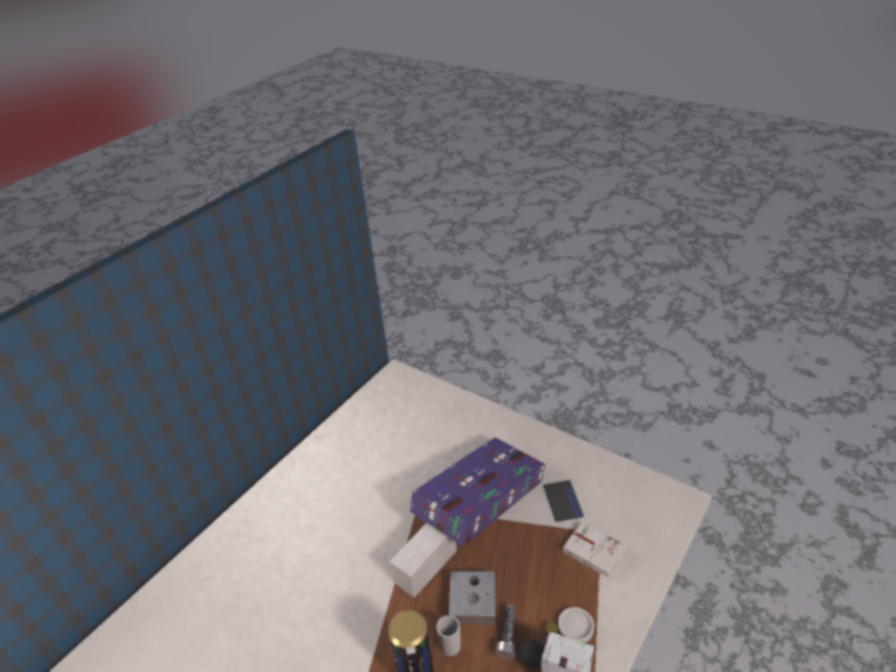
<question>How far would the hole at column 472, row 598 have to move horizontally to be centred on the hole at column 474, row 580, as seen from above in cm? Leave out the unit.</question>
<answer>3</answer>
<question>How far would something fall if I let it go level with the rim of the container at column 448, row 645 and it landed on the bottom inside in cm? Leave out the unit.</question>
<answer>5</answer>
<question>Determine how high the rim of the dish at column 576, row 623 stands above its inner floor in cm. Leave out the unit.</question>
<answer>1</answer>
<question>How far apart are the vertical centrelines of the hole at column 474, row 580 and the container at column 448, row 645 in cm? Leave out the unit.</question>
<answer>10</answer>
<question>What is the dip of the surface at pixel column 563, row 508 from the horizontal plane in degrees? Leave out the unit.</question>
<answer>0</answer>
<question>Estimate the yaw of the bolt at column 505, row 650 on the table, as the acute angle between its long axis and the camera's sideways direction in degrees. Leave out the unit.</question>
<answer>81</answer>
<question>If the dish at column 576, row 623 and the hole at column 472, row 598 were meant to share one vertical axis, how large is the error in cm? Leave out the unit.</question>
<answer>16</answer>
